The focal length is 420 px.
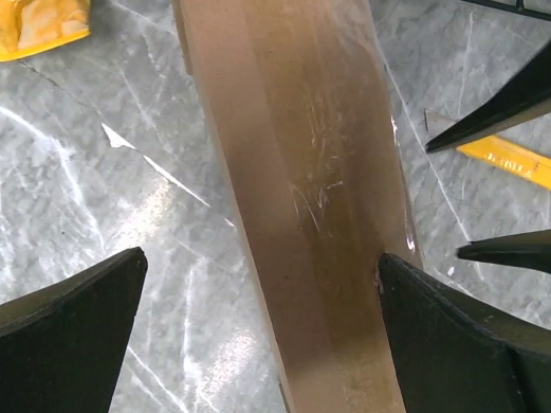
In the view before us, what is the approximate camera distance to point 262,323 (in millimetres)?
340

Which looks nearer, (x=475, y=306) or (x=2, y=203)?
(x=475, y=306)

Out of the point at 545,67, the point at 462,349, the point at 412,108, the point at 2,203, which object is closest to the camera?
the point at 462,349

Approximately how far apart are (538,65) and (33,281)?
13.32 inches

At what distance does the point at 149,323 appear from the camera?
0.327 m

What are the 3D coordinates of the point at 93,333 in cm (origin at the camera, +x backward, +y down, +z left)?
(-10.8, 3.3, 4.8)

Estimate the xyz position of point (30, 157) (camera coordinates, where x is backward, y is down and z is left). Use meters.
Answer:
(-0.301, -0.036, 0.180)

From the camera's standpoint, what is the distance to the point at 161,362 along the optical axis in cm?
33.2

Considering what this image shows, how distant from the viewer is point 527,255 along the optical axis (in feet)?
0.500

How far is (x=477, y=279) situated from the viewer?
36.3 cm

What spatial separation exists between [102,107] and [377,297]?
24.9cm

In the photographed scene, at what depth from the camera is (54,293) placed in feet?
0.323

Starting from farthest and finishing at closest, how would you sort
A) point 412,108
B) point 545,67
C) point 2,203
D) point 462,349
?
point 412,108, point 2,203, point 545,67, point 462,349

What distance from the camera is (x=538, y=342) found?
0.071 metres

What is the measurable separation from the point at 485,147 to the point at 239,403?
11.64 inches

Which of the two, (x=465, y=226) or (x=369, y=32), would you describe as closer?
(x=369, y=32)

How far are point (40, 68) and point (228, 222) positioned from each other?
0.176 m

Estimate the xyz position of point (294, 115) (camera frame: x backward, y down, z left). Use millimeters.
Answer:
(-140, -30, -6)

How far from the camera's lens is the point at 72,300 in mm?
97

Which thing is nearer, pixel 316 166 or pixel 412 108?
pixel 316 166

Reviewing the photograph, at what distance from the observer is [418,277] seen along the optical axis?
11.3cm

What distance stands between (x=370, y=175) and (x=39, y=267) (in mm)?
275

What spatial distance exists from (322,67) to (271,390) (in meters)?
0.291
